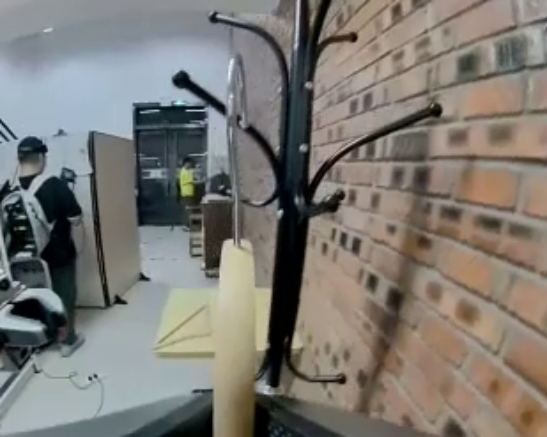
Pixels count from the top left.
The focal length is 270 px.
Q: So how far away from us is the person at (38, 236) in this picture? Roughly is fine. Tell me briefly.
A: The depth is 1.3 m.
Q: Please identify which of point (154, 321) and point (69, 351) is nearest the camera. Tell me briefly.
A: Point (69, 351), by the look of it.
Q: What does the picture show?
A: A pale hanger with a metal hook is held up near a black coat rack in a large room with a brick-patterned wall and people in the background.
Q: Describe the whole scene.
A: A black coat rack with curved hooks stands beside a brick-patterned wall, with a pale hanger seen edge-on in front of it. On the left, a person in a dark cap and dark clothes with a light backpack stands near a partition. Further back are a dark door and someone in a bright yellow top.
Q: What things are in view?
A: Coat rack, hanger, brick wall, people, partition, dark door, yellow board
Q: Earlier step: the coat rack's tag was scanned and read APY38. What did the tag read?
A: APY38
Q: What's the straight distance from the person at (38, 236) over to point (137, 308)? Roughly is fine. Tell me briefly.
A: 1.4 m
